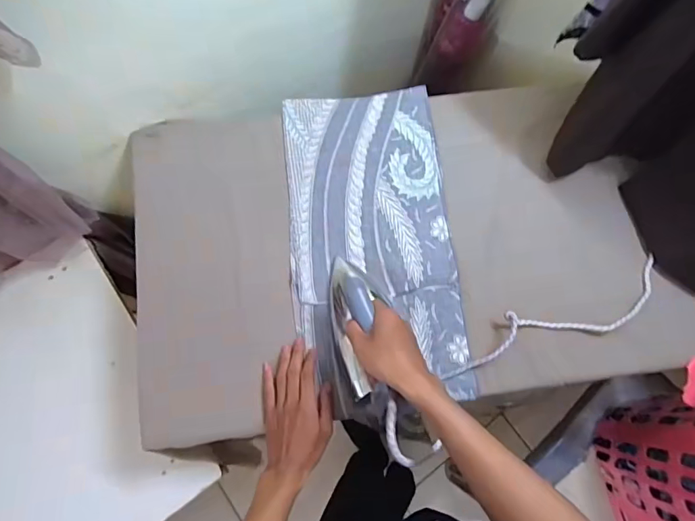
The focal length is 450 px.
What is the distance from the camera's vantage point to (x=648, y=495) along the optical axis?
0.708 metres

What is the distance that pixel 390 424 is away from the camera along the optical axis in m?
0.455

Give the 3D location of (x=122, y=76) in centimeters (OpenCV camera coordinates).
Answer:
(-32.2, -26.4, 66.7)

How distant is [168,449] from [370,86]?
0.697 meters

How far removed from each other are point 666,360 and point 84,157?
0.887 meters

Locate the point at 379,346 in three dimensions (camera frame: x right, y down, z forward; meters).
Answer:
(0.036, 0.095, 0.492)

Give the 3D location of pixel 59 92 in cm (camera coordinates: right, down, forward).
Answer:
(-37.6, -21.9, 61.2)

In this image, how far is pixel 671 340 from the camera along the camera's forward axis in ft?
1.959

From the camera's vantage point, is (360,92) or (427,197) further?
(360,92)

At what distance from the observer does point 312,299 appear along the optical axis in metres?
0.636

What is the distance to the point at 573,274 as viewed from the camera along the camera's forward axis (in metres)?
0.718

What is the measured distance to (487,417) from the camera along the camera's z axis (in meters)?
1.347

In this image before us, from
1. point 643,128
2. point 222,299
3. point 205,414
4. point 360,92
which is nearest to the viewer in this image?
point 643,128

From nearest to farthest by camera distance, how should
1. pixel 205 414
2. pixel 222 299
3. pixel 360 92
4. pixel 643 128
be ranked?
pixel 643 128
pixel 205 414
pixel 222 299
pixel 360 92

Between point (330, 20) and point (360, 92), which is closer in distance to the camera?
point (330, 20)

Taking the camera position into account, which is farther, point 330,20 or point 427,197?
point 330,20

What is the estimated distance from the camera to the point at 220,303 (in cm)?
74.6

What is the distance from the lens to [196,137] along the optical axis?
0.738 m

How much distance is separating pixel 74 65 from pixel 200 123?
180 millimetres

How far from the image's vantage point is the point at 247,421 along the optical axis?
729mm

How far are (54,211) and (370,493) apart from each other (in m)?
1.010

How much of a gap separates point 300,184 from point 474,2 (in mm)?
472

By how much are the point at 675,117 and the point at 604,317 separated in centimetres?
30.4
